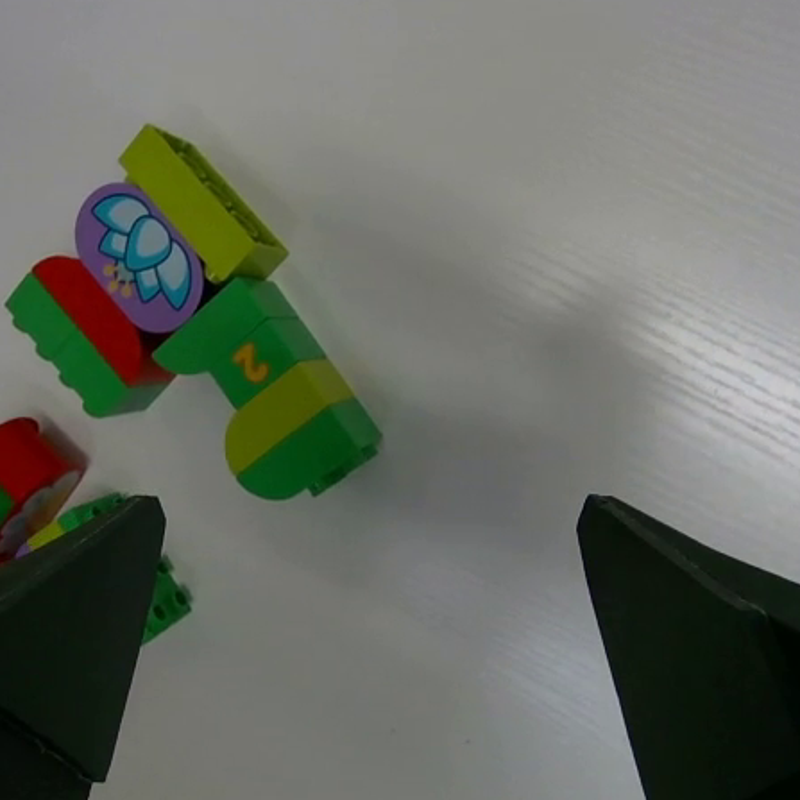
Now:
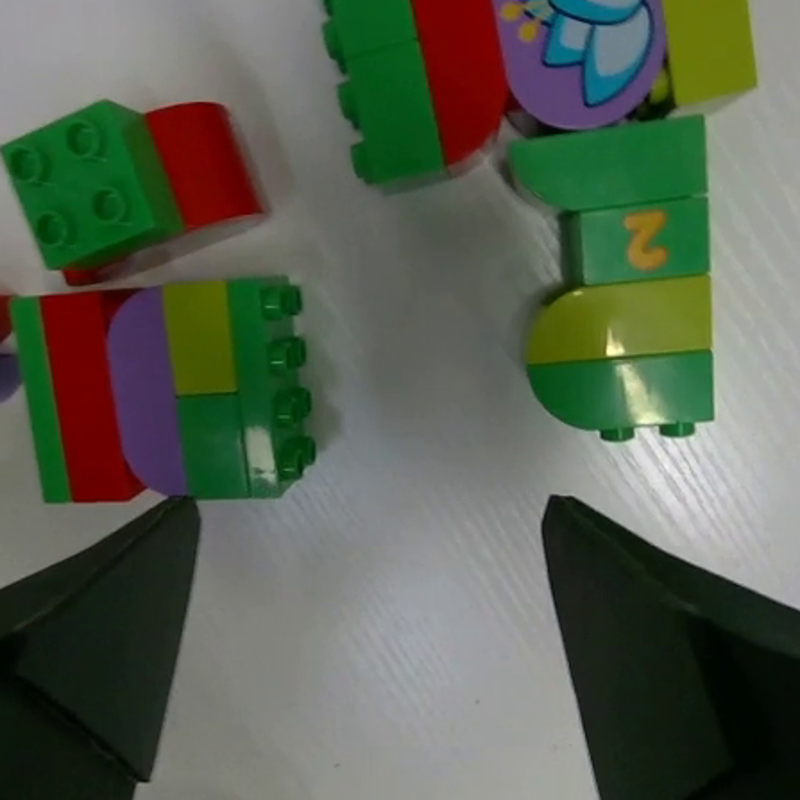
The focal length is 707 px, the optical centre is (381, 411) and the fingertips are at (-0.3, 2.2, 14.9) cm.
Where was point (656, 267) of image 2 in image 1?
[267, 374]
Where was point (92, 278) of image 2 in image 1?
[2, 555]
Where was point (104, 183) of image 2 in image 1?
out of view
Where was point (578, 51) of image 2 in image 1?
[156, 284]
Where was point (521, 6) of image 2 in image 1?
[116, 280]
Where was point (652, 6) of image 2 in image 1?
[177, 239]
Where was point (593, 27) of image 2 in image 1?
[155, 268]
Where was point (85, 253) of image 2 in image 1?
out of view
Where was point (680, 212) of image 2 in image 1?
[259, 337]
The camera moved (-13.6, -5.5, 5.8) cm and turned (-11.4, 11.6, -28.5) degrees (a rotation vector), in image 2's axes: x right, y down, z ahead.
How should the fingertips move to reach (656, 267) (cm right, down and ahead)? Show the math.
Match in image 1: (267, 374)
Lens distortion: small
With the camera's turn undone = (267, 374) rotated by (11.4, -11.6, 28.5) degrees = (183, 137)
Disparity in x = 183 - 656 = -473 px
Pixels from centre = 183 - 381 = -198 px
Depth = (focal length * move right - pixels from centre * move ahead) / disparity = (707 * (-13.6) - (-198) * 5.8) / (-473) = (-9615.2 - (-1148.4)) / (-473) = -8466.8 / (-473) = 17.9 cm
Right of the camera = (x - centre x) * depth / focal length = (656 - 381) * 17.9 / 707 = 7.0 cm
Down from the camera = (y - centre y) * depth / focal length = (267 - 411) * 17.9 / 707 = -3.6 cm
From the fingertips = (right, down, depth) - fingertips = (7.0, -3.6, 17.9) - (-0.3, 2.2, 14.9) = (7.3, -5.8, 3.0) cm
Would the fingertips close on that exact spot? no
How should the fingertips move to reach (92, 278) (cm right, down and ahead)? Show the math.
Match in image 1: (2, 555)
Lens distortion: small
With the camera's turn undone = (2, 555) rotated by (11.4, -11.6, 28.5) degrees = (-197, 161)
Disparity in x = -197 - 92 = -289 px
Pixels from centre = -197 - 381 = -578 px
Depth = (focal length * move right - pixels from centre * move ahead) / disparity = (707 * (-13.6) - (-578) * 5.8) / (-289) = (-9615.2 - (-3352.4)) / (-289) = -6262.8 / (-289) = 21.7 cm
Right of the camera = (x - centre x) * depth / focal length = (92 - 381) * 21.7 / 707 = -8.9 cm
Down from the camera = (y - centre y) * depth / focal length = (278 - 411) * 21.7 / 707 = -4.1 cm
From the fingertips = (right, down, depth) - fingertips = (-8.9, -4.1, 21.7) - (-0.3, 2.2, 14.9) = (-8.6, -6.3, 6.8) cm
Would the fingertips close on that exact spot? no
